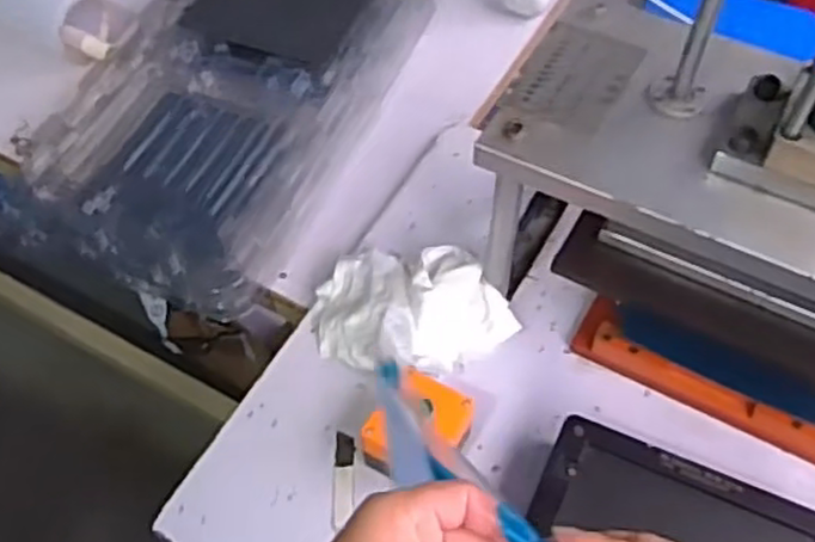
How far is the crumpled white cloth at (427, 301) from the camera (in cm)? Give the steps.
Endpoints: (310, 316), (511, 307)
Physical size ≈ 19.1 cm
Size in pixels = √((511 − 310)² + (316 − 307)²) = 201 px
Focal length ≈ 860 px
Distance = focal length × physical size ÷ size in pixels = 860 × 19.1 ÷ 201 = 81.7 cm
